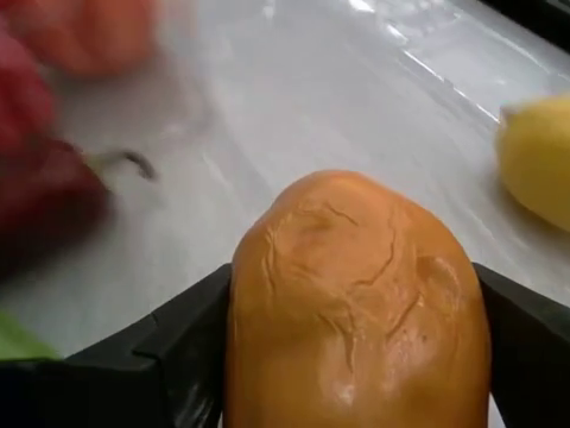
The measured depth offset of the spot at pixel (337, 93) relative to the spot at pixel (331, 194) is 13.9 cm.
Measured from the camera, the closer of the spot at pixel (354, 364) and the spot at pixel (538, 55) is the spot at pixel (354, 364).
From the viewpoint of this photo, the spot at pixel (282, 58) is 26.5 cm away.
